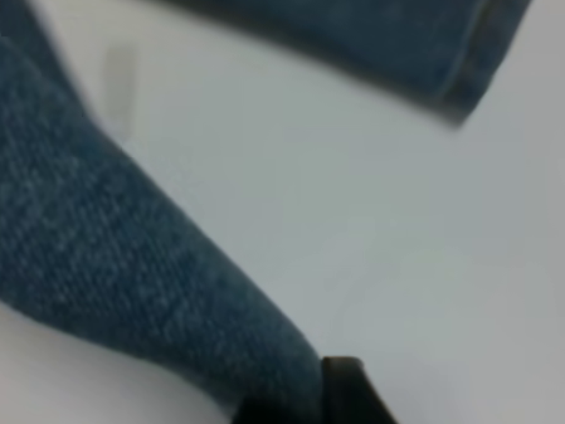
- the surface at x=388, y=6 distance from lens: 27.4 centimeters.
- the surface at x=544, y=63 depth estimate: 30.3 centimeters.
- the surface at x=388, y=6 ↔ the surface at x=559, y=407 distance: 19.9 centimeters.
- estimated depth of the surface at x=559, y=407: 34.9 centimeters.
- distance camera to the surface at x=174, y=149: 26.4 centimeters.
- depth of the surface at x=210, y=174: 27.0 centimeters.
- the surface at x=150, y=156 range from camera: 26.2 centimeters.
